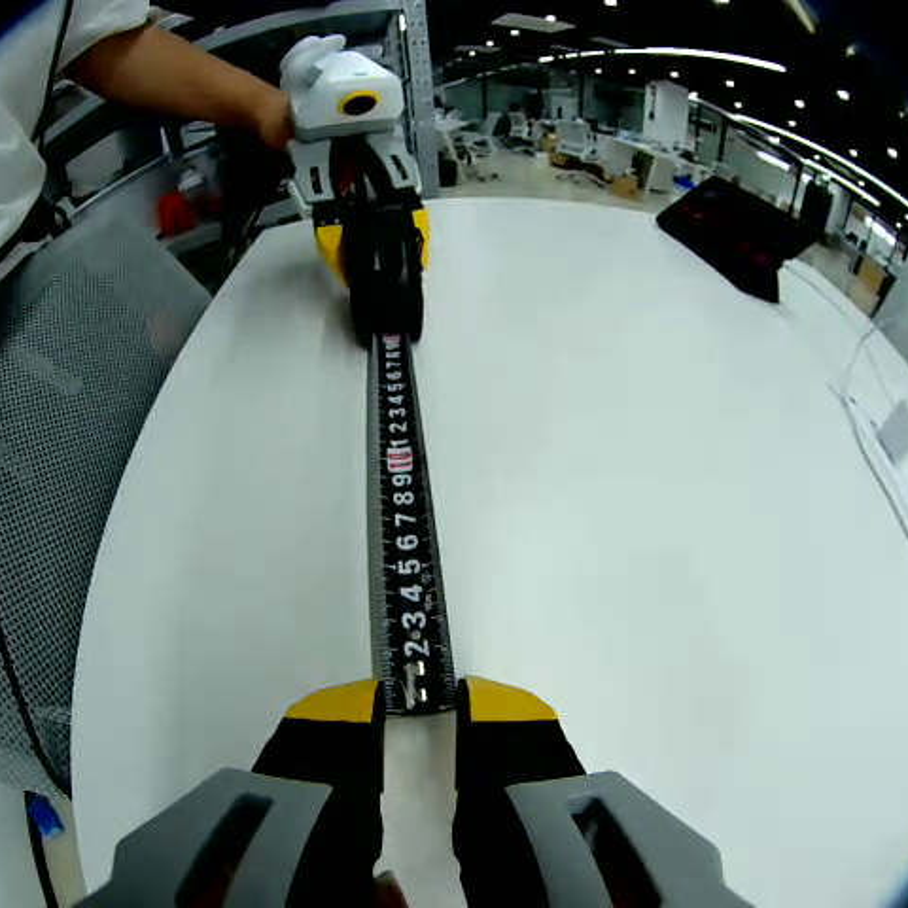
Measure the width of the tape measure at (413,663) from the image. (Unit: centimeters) 2.4
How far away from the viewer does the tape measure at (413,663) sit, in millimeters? 118
